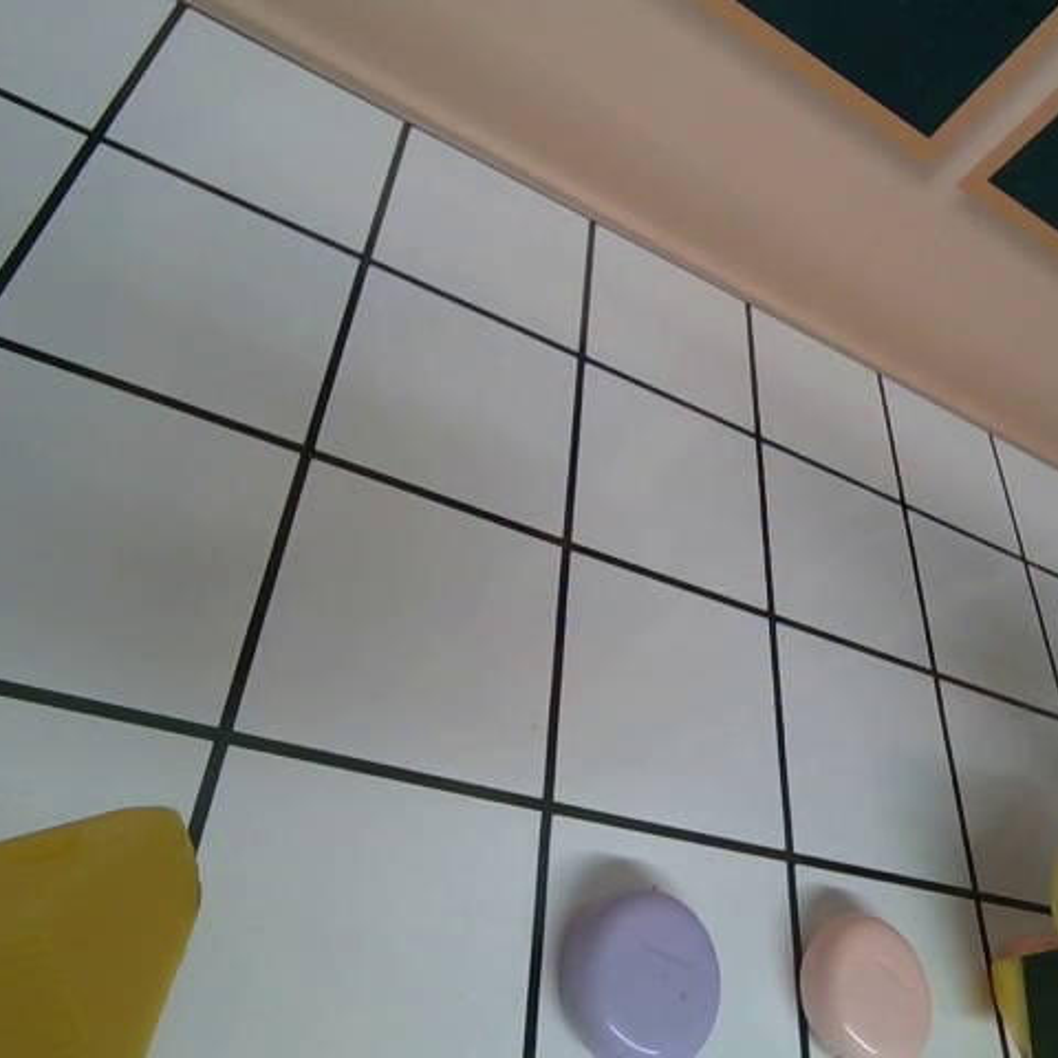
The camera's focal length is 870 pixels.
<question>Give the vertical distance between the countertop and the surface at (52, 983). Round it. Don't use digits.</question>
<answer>Sixteen centimetres.</answer>
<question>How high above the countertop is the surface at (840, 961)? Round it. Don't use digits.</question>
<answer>Two centimetres.</answer>
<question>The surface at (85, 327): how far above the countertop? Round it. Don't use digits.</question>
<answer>Zero centimetres.</answer>
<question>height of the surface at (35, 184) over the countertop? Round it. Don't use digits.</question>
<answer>Zero centimetres.</answer>
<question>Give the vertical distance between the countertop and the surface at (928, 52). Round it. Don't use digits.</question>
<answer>Fourteen centimetres.</answer>
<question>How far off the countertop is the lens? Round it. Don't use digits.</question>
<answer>Twenty-five centimetres.</answer>
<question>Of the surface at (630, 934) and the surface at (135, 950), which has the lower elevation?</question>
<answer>The surface at (630, 934).</answer>
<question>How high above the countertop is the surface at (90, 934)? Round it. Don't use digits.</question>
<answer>Sixteen centimetres.</answer>
